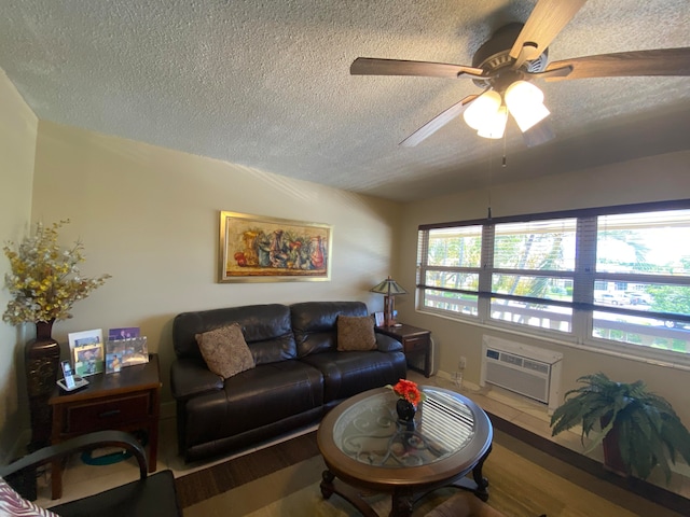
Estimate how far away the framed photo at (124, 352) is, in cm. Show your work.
Edge pixels: (105, 355), (149, 355)
Real size ≈ 33.4 cm
Size in pixels = 149 - 105 = 44 px
Focal length ≈ 290 px
Distance = focal length × real size / size in pixels = 290 × 33.4 / 44 = 220.1 cm
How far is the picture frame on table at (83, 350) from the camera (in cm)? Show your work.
Edge pixels: (85, 330), (85, 377)
Real size ≈ 33.0 cm
Size in pixels = 377 - 330 = 47 px
Distance = focal length × real size / size in pixels = 290 × 33.0 / 47 = 203.6 cm
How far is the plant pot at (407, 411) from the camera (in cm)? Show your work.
Edge pixels: (405, 399), (405, 422)
Real size ≈ 14.1 cm
Size in pixels = 422 - 399 = 23 px
Distance = focal length × real size / size in pixels = 290 × 14.1 / 23 = 177.8 cm
